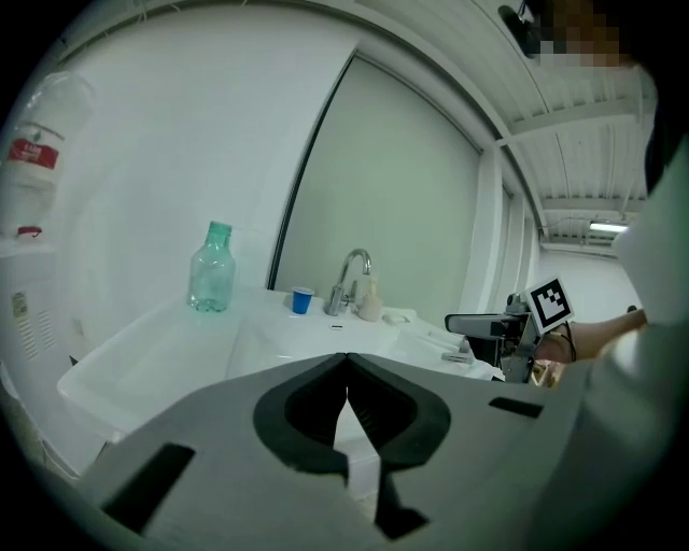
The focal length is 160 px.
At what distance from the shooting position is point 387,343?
571 millimetres

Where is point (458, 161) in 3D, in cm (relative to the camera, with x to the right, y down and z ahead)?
(98.4, -97.9, 107.1)

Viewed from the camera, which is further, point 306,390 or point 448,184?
point 448,184

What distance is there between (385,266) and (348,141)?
711 mm

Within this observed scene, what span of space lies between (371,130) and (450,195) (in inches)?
29.99

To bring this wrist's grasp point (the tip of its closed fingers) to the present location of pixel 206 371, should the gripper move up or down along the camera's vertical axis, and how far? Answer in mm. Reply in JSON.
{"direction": "down", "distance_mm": 94}

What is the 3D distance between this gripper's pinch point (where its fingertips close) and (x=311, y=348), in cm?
39.6

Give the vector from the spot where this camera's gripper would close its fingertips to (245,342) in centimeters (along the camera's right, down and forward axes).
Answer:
(-22.9, 10.0, 20.5)

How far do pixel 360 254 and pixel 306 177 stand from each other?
1.529ft

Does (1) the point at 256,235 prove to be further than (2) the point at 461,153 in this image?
No

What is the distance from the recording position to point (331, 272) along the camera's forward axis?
0.77m

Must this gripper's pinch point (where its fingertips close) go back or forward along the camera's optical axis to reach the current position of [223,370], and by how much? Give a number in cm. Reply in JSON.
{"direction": "forward", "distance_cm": 9.4}

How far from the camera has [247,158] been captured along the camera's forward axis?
452mm

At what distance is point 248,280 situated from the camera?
1.692ft

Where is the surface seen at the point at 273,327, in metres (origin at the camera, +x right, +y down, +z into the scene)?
(-0.202, 0.153, 0.429)

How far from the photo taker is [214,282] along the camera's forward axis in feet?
1.18

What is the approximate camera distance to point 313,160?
2.187 ft

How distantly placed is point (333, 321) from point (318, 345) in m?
0.11

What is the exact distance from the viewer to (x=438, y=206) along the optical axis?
1009 mm

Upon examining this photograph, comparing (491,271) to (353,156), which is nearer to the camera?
(353,156)

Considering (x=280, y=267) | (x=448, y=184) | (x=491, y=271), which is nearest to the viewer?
(x=280, y=267)

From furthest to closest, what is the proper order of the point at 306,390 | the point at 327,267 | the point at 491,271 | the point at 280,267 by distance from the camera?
1. the point at 491,271
2. the point at 327,267
3. the point at 280,267
4. the point at 306,390

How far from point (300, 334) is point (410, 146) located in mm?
1235

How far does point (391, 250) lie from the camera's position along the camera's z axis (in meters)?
0.89

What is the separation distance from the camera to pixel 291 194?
65.1 centimetres

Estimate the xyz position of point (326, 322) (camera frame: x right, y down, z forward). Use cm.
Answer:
(-6.2, 16.5, 54.1)

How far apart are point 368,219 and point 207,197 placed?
0.71 meters
